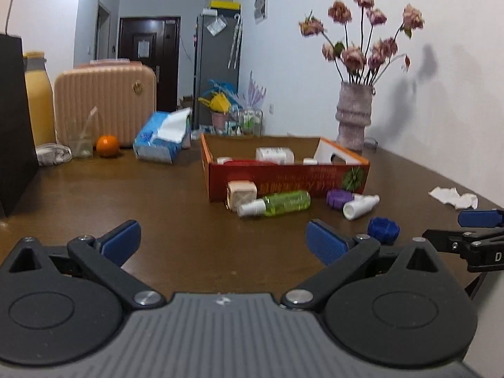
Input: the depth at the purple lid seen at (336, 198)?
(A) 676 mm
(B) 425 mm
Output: (B) 425 mm
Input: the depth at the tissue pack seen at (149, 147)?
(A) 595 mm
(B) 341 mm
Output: (A) 595 mm
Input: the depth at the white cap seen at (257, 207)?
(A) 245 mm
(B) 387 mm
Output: (B) 387 mm
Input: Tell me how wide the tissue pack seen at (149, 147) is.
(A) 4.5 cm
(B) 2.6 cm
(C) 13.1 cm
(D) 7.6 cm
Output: (C) 13.1 cm
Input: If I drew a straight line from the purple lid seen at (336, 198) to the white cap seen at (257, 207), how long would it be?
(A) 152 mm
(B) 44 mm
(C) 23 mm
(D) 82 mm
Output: (A) 152 mm
